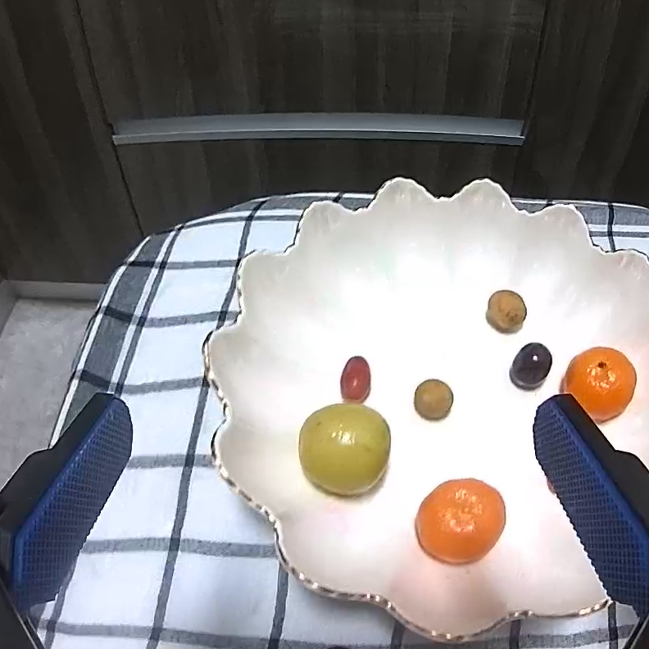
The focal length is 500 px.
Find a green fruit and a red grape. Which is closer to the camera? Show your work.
Green fruit: pixel (343, 450), depth: about 23.0 cm
Red grape: pixel (356, 378), depth: about 29.1 cm
Comparison: 23.0 < 29.1
Closer to the camera: green fruit
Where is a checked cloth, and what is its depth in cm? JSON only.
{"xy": [142, 626], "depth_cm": 19.7}
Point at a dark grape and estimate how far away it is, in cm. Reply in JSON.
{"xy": [529, 365], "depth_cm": 28.7}
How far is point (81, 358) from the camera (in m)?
0.31
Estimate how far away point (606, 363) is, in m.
0.26
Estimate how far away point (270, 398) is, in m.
0.27
